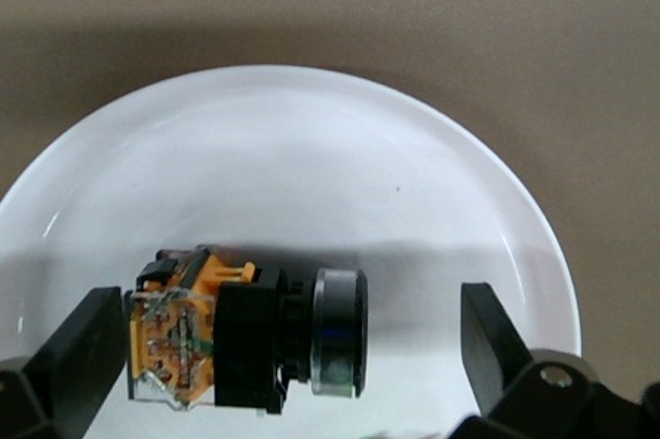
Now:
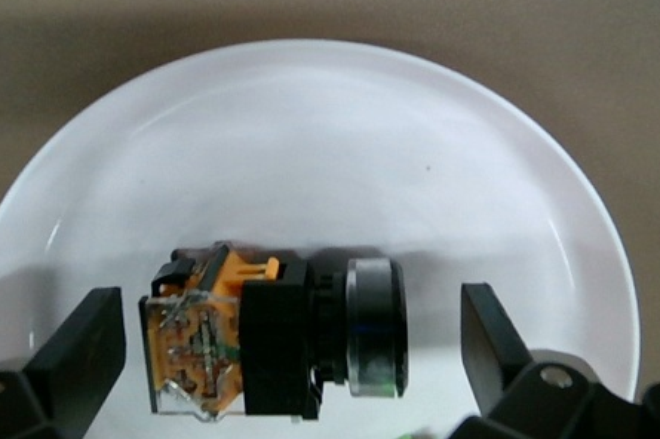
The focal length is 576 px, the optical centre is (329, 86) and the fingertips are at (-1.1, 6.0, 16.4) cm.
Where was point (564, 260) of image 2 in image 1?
[517, 279]
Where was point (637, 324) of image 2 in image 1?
[577, 341]
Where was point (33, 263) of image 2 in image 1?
[28, 253]
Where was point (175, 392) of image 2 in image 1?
[152, 381]
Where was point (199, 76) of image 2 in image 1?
[193, 92]
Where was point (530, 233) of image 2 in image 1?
[487, 254]
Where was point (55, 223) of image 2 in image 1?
[51, 218]
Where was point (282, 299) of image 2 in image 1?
[255, 301]
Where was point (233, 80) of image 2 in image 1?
[224, 98]
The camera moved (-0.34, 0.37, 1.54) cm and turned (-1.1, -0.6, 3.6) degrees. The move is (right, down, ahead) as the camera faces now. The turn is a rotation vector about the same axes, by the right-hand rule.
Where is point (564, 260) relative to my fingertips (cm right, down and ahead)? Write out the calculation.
Same point in image 1: (517, 279)
Lens distortion: small
Corrected for the turn = (517, 279) rotated by (1.1, 0.6, -3.6) degrees = (534, 255)
Parallax in x = 534 - 564 = -30 px
Pixels from centre = 534 - 329 = 205 px
Depth = (focal length * move right - pixels from centre * move ahead) / parallax = (576 * (-0.34) - 205 * 1.54) / (-30) = (-195.84 - 315.7) / (-30) = -511.54 / (-30) = 17.1 cm
Right of the camera = (x - centre x) * depth / focal length = (564 - 329) * 17.1 / 576 = 7.0 cm
Down from the camera = (y - centre y) * depth / focal length = (260 - 86) * 17.1 / 576 = 5.2 cm
Offset = (right, down, depth) - fingertips = (7.0, 5.2, 17.1) - (-1.1, 6.0, 16.4) = (8.1, -0.8, 0.7) cm
Is that point where the fingertips would close? no
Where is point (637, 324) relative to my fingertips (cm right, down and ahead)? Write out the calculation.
Same point in image 1: (577, 341)
Lens distortion: small
Corrected for the turn = (577, 341) rotated by (1.1, 0.6, -3.6) degrees = (597, 313)
Parallax in x = 597 - 637 = -40 px
Pixels from centre = 597 - 329 = 268 px
Depth = (focal length * move right - pixels from centre * move ahead) / parallax = (576 * (-0.34) - 268 * 1.54) / (-40) = (-195.84 - 412.72) / (-40) = -608.56 / (-40) = 15.2 cm
Right of the camera = (x - centre x) * depth / focal length = (637 - 329) * 15.2 / 576 = 8.1 cm
Down from the camera = (y - centre y) * depth / focal length = (324 - 86) * 15.2 / 576 = 6.3 cm
Offset = (right, down, depth) - fingertips = (8.1, 6.3, 15.2) - (-1.1, 6.0, 16.4) = (9.2, 0.3, -1.2) cm
Is that point where the fingertips would close? no
